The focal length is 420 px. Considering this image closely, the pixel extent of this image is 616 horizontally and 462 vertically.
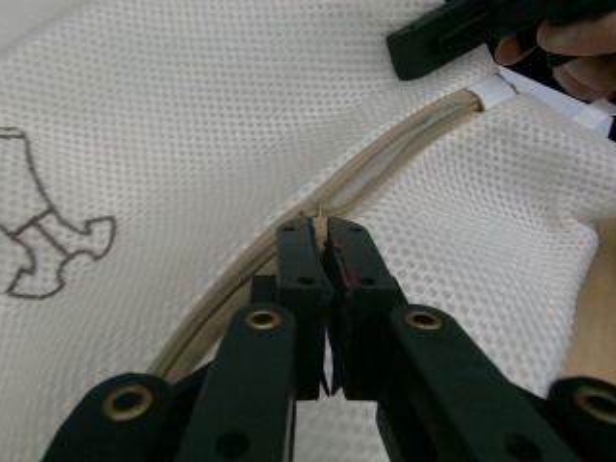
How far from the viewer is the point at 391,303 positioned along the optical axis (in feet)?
0.251

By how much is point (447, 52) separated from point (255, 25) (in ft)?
0.298

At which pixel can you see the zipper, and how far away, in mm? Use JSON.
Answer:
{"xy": [389, 145], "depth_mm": 175}

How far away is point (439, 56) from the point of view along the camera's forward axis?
0.603 feet

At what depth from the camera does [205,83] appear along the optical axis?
0.682 feet

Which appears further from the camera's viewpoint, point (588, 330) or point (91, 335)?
point (588, 330)

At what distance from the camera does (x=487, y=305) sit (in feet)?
0.505

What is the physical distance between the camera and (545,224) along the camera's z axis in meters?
0.196

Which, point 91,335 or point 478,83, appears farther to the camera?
point 478,83

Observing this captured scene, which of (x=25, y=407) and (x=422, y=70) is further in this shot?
(x=422, y=70)

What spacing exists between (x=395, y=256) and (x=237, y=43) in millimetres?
134

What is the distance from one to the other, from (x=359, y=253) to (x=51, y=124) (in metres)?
0.189

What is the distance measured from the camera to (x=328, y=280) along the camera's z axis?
0.091m

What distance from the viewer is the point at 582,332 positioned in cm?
25.0

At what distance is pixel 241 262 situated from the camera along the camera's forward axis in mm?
127

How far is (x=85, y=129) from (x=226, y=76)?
0.076 m

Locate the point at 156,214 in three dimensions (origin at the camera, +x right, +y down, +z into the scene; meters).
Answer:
(-0.069, -0.007, 0.185)

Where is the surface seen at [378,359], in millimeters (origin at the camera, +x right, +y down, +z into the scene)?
(12, 23, 76)
